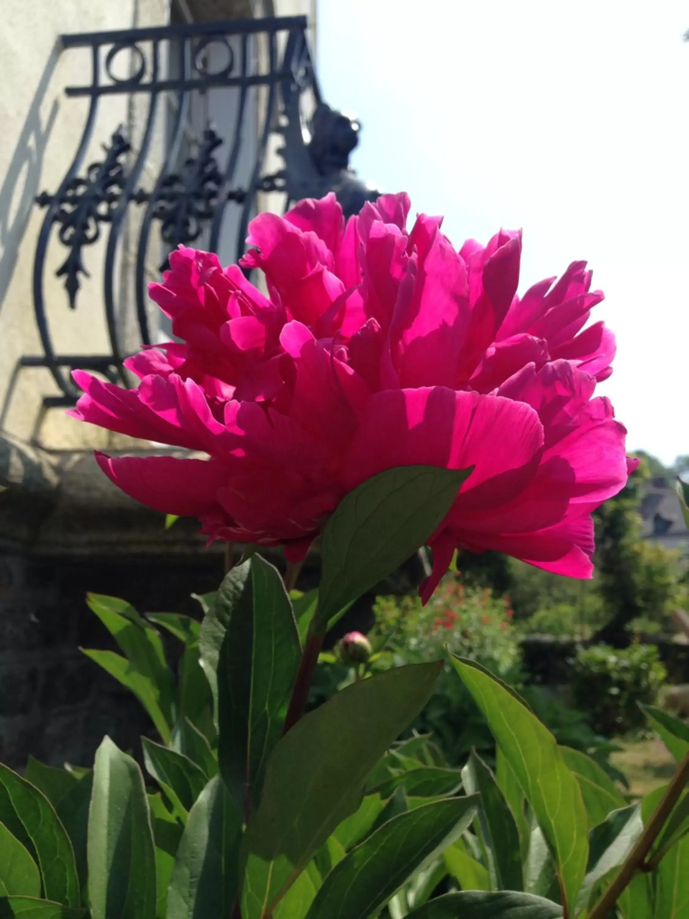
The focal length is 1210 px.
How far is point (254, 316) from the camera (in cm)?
33.4
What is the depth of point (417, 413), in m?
0.312
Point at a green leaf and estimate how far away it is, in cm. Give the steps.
Position in the image: (254, 680)
Opposite edges: (240, 809), (267, 562)
Size in pixels = sqrt((267 - 240)**2 + (809 - 562)**2) = 248 px
Real size ~ 6.8 cm
Distance = focal length * real size / size in pixels = 1210 * 6.8 / 248 = 33.2 cm
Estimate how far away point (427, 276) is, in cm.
32.7
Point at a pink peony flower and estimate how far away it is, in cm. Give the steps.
Position in the image: (371, 387)
Opposite edges: (77, 373), (610, 405)
Size in pixels = sqrt((610 - 77)**2 + (405 - 373)**2) = 534 px
Real size ~ 14.4 cm
Distance = focal length * real size / size in pixels = 1210 * 14.4 / 534 = 32.6 cm
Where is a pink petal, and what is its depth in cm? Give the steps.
Position in the image: (447, 439)
Opposite edges: (357, 432), (539, 448)
Size in pixels = sqrt((539 - 357)**2 + (448 - 432)**2) = 183 px
Real size ~ 4.7 cm
Distance = focal length * real size / size in pixels = 1210 * 4.7 / 183 = 31.1 cm
